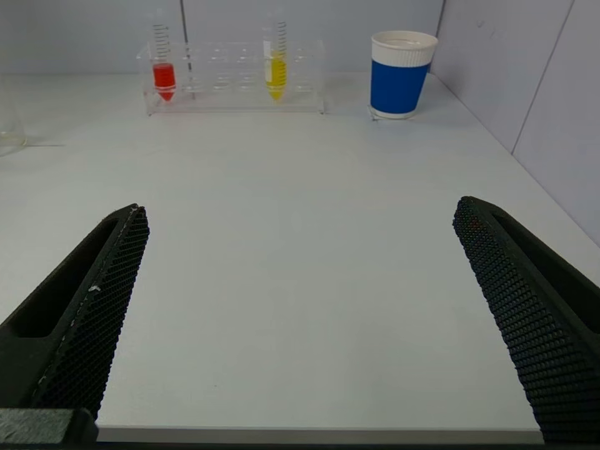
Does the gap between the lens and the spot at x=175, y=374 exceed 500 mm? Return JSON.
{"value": false}
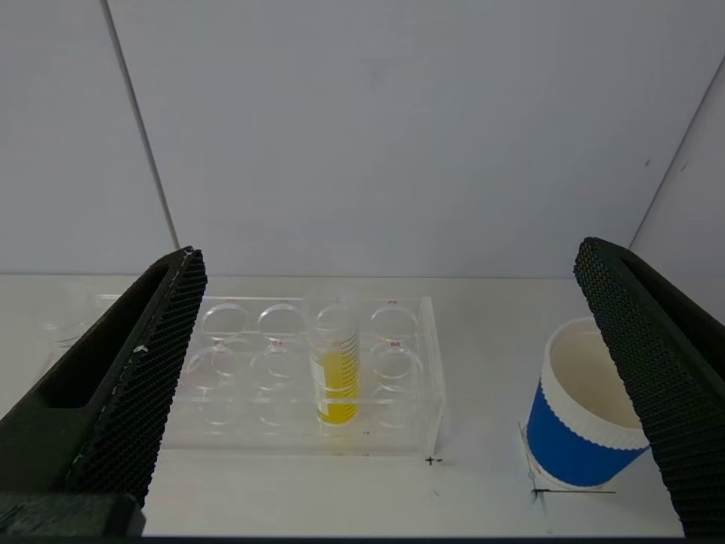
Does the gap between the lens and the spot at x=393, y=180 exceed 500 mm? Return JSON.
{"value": false}
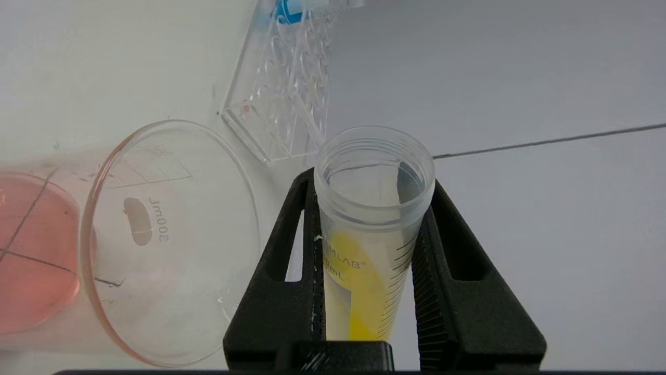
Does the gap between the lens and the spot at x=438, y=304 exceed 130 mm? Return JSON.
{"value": false}
